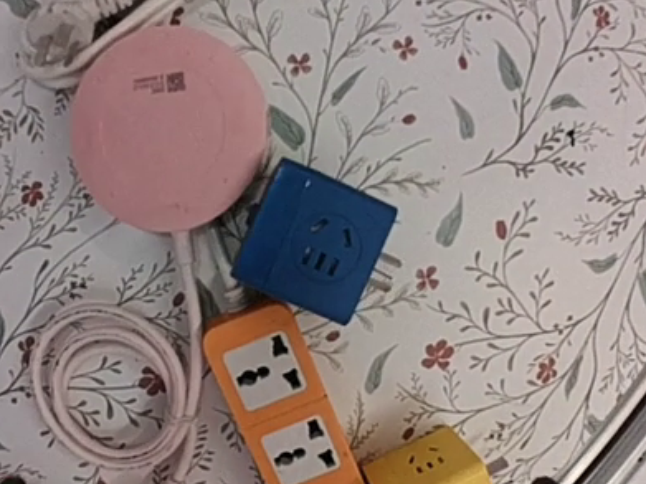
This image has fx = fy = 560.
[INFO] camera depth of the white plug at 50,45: 25 cm
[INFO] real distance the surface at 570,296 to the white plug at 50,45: 33 cm
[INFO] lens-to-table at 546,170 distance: 33 cm
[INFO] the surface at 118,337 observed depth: 28 cm
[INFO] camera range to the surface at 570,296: 33 cm
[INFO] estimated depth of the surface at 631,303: 34 cm
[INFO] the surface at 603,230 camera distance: 33 cm
